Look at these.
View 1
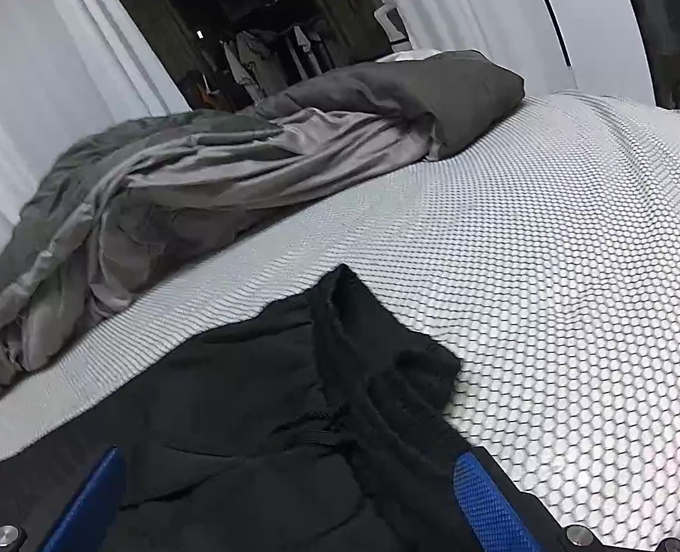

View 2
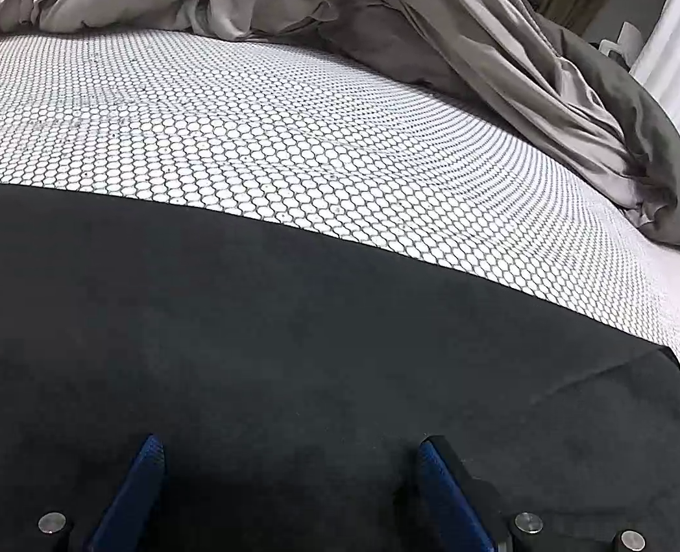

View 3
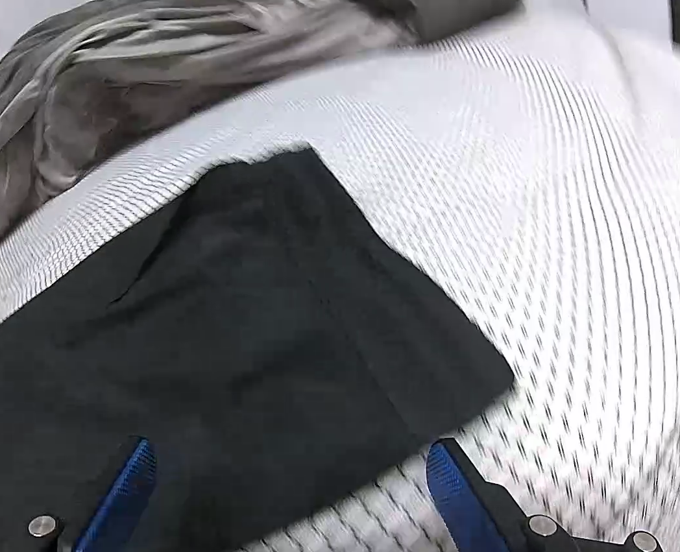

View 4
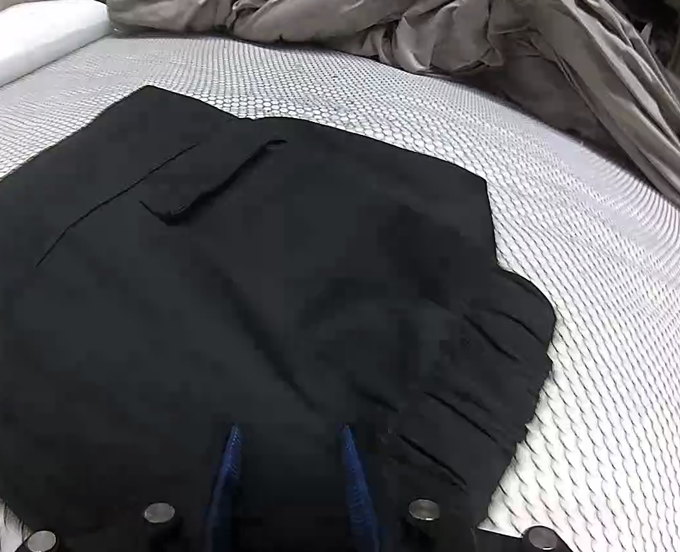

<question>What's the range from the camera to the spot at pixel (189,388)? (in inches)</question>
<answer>The spot at pixel (189,388) sits about 4.9 in away.</answer>
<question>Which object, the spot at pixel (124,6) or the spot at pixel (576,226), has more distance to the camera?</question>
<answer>The more distant is the spot at pixel (124,6).</answer>
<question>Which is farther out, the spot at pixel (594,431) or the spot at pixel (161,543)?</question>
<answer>It's the spot at pixel (594,431).</answer>
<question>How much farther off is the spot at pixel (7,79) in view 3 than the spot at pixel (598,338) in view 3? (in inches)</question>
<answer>by 14.1 in</answer>
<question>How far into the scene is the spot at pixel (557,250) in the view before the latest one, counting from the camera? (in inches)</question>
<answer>Roughly 8.1 in.</answer>
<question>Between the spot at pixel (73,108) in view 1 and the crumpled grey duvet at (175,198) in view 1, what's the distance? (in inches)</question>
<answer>The distance is about 65.7 in.</answer>
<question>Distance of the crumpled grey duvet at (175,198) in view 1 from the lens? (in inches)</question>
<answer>27.0 in from the camera.</answer>
